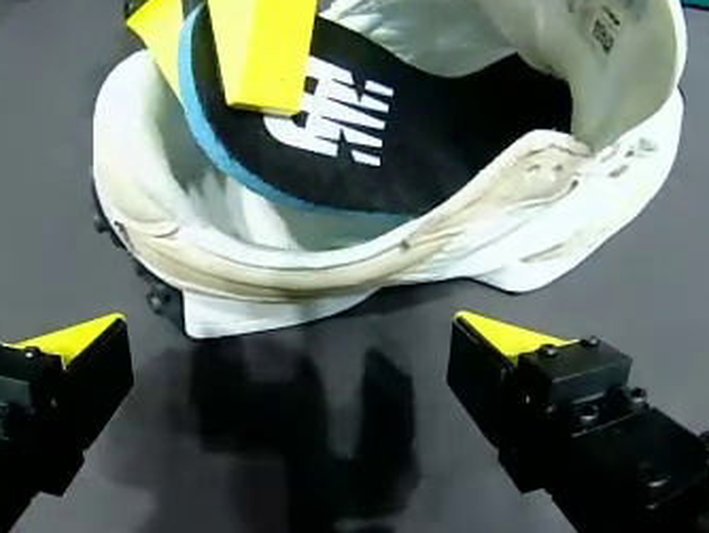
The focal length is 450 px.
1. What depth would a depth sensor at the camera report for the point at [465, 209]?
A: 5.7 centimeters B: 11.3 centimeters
B
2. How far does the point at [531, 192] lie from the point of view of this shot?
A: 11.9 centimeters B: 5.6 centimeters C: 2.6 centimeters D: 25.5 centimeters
A
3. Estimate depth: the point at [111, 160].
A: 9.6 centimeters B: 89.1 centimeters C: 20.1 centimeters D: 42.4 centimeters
A
